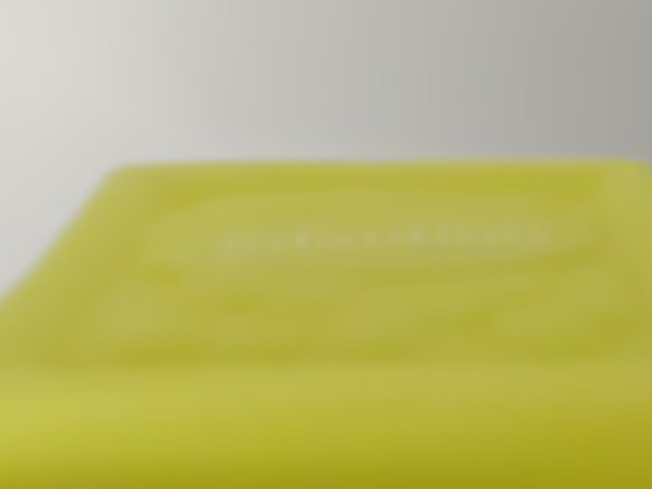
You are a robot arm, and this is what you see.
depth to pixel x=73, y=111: 10.1 inches.
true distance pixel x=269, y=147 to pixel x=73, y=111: 1.7 inches.
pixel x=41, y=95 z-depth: 10.0 inches.
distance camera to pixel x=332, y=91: 9.8 inches.
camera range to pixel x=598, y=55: 9.6 inches.
